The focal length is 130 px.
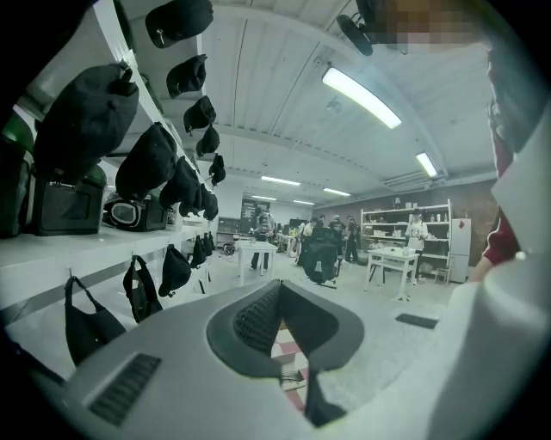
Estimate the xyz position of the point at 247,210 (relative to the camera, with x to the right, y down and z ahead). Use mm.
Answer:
(-1079, -249, 4652)

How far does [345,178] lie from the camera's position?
3.83 meters

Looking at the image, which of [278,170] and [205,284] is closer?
[205,284]

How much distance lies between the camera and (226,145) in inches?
104.70

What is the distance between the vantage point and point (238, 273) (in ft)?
8.56

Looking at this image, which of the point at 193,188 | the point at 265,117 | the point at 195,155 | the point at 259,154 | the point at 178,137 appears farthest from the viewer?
the point at 259,154

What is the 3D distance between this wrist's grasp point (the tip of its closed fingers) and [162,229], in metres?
0.87

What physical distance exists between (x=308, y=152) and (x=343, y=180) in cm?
215.3

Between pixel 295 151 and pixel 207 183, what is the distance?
192.3cm

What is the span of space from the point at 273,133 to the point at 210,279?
9.917ft

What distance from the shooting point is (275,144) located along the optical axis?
2344 millimetres

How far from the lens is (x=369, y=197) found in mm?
4098

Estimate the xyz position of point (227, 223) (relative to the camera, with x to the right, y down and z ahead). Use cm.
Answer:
(-180.6, 22.3, 457.1)

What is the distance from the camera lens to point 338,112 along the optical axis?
118.6 cm

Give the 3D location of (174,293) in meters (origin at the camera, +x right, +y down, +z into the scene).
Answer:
(-0.520, 0.389, 0.500)

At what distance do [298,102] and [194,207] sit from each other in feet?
6.38

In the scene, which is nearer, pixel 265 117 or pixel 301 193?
pixel 265 117

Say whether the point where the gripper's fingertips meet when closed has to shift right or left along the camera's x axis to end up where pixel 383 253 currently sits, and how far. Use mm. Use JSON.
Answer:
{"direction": "right", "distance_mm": 1741}

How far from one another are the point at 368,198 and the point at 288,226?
3107 millimetres

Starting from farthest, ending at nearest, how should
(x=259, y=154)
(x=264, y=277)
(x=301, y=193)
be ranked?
(x=301, y=193)
(x=259, y=154)
(x=264, y=277)

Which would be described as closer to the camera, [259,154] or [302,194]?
[259,154]

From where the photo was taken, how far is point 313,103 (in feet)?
4.83

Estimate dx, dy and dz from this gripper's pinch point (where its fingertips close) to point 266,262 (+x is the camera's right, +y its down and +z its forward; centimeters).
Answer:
(-23.8, 93.3, 259.4)

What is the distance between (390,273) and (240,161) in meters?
5.22

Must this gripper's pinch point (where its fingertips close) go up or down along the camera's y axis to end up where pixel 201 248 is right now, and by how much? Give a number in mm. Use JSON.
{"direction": "down", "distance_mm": 196}

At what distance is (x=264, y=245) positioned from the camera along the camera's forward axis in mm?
2266

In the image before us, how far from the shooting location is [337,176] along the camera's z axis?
12.385ft
